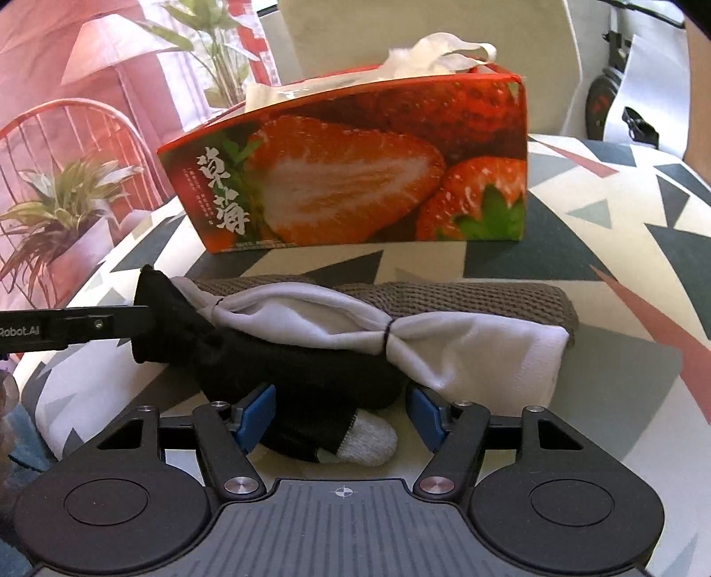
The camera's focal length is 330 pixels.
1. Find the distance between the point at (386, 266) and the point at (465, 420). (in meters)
around 0.178 m
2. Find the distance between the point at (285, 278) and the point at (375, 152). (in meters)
around 0.108 m
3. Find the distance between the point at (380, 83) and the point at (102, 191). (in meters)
around 0.526 m
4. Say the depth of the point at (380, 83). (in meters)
around 0.174 m
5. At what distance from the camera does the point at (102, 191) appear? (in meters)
around 0.448 m
